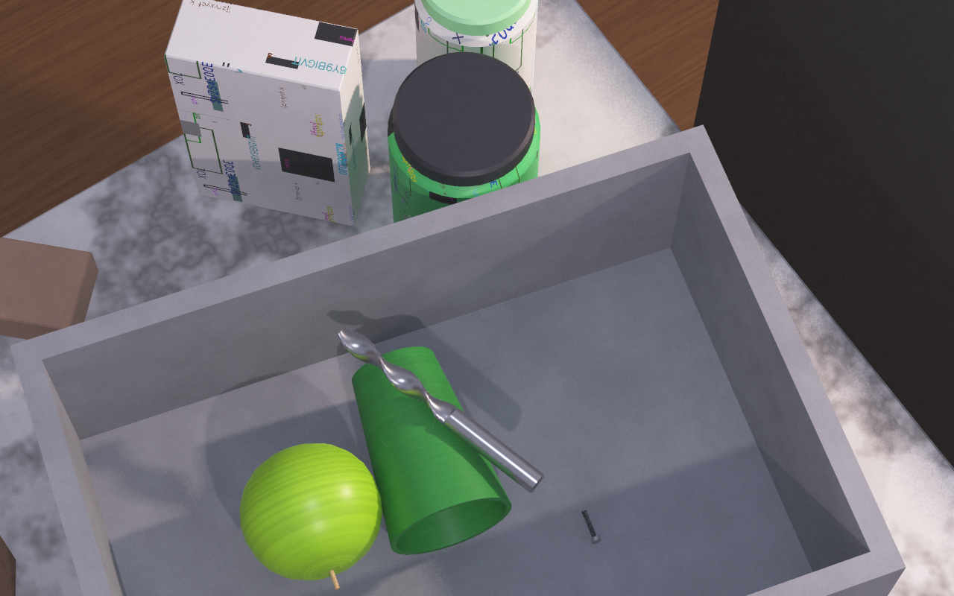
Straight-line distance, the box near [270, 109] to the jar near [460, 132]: 10.4 centimeters.
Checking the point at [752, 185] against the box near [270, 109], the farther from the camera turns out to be the point at [752, 185].
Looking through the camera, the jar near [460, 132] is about 110.8 centimeters away.
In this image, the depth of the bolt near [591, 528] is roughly 115.6 centimeters.
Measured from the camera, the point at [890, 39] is 139.9 centimeters away.
